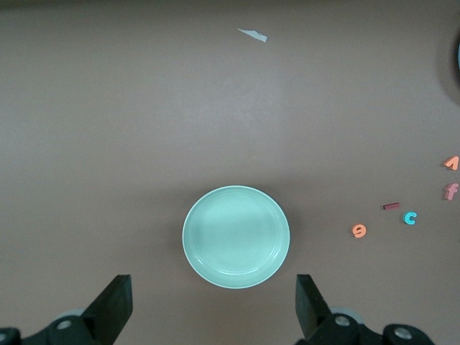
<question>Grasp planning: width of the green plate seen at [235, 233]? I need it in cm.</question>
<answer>19.6 cm.</answer>
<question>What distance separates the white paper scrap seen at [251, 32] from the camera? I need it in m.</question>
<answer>0.490 m.</answer>
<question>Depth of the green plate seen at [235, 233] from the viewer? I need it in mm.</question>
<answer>531 mm.</answer>
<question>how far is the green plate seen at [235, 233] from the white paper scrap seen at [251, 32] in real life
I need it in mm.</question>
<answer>367 mm.</answer>
